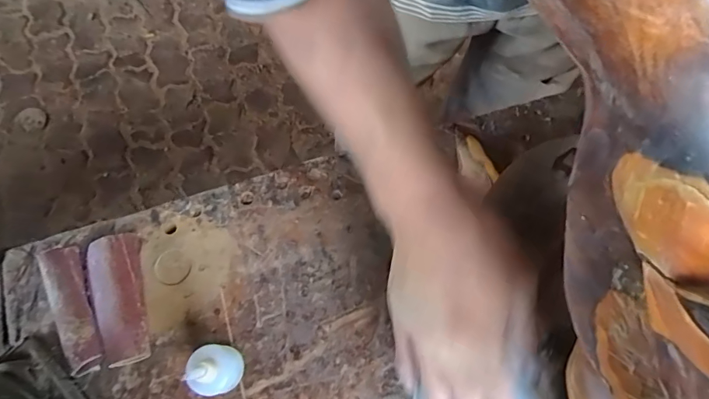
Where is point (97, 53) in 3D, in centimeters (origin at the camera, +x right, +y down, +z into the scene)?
(-80.4, -45.7, 134.9)

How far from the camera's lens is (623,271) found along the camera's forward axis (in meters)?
0.203

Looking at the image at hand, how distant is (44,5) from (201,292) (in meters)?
1.504

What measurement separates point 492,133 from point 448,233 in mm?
239

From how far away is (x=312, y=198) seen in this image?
1.453ft

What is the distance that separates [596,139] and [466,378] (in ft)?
0.608

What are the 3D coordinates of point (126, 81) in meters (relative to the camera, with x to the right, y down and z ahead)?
(-0.696, -0.361, 1.319)

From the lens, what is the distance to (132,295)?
15.56 inches

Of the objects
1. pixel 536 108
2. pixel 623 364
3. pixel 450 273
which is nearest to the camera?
pixel 623 364

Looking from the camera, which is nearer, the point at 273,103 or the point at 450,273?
the point at 450,273

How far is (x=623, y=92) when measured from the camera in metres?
0.136

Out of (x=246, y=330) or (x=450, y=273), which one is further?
(x=246, y=330)

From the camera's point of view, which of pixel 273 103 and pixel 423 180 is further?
pixel 273 103

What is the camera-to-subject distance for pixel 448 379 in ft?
0.975

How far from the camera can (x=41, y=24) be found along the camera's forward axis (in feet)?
4.509

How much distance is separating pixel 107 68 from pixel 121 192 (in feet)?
1.405

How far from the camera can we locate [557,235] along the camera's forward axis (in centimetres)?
29.5

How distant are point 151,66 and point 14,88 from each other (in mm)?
416

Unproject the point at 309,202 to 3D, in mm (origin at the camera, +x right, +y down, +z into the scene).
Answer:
(-45, 3, 441)

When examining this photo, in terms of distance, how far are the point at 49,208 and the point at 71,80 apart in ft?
1.345

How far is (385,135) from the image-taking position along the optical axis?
0.887ft

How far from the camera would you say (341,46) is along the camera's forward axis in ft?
0.880

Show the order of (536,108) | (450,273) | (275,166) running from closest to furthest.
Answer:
(450,273) → (536,108) → (275,166)
